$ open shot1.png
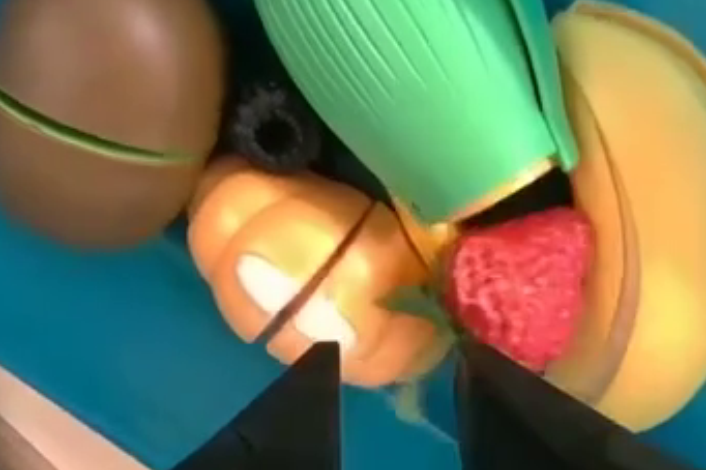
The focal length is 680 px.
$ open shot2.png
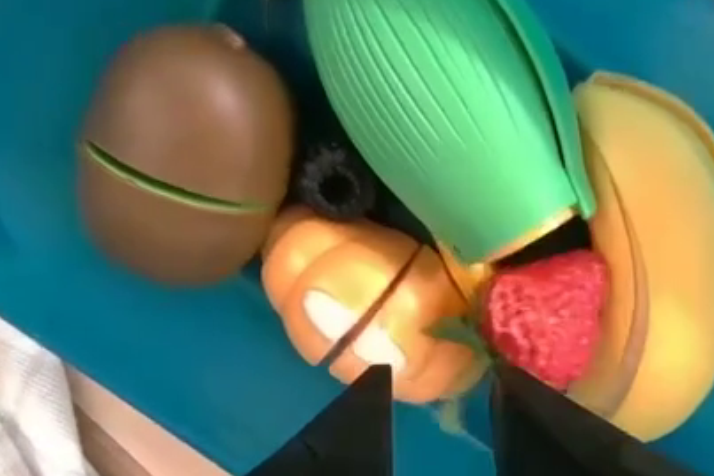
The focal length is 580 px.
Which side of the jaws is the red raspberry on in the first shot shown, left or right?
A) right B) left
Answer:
A) right
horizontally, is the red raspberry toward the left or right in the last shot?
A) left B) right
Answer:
B) right
